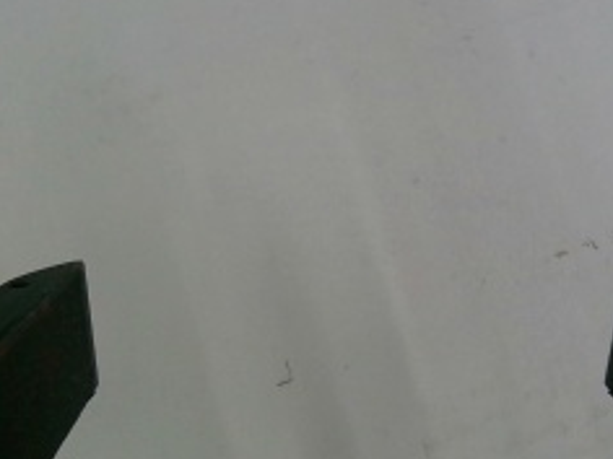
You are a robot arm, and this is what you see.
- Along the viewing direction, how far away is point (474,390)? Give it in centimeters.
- Around 18.7cm.
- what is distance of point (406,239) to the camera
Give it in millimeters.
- Around 195mm.
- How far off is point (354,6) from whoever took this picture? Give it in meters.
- Around 0.207m.
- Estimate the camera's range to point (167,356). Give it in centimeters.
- Around 18.9cm.
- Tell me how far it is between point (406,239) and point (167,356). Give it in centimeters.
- Around 9.1cm.
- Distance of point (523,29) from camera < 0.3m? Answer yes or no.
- Yes.
